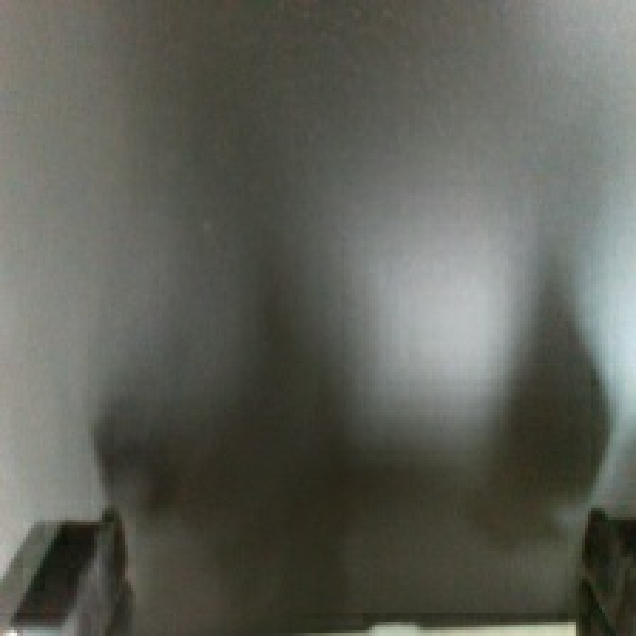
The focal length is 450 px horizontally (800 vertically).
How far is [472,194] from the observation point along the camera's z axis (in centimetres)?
7.3

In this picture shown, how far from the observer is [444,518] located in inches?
3.60

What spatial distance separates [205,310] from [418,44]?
0.04 m

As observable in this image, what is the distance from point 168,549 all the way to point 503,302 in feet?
0.23

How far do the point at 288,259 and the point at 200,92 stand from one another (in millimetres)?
20

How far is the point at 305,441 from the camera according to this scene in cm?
8.5

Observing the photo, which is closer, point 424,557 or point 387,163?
point 387,163

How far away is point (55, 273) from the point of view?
7.4 centimetres

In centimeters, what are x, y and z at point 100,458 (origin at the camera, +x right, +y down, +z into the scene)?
(-4.2, 1.5, 8.5)

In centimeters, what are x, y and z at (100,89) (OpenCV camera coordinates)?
(-3.3, -1.8, 6.6)

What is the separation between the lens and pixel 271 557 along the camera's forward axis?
93 mm

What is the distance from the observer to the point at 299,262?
0.246 feet

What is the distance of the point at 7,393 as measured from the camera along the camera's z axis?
0.262 ft

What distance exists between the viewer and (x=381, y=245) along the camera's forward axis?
75mm

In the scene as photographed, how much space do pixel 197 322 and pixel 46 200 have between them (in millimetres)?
25

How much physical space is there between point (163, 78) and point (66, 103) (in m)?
0.01

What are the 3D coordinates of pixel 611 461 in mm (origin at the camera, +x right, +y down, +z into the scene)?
(57, 16, 89)

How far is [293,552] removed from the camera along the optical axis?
0.09 m

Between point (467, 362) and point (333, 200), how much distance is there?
0.03 metres

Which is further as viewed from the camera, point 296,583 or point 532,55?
point 296,583
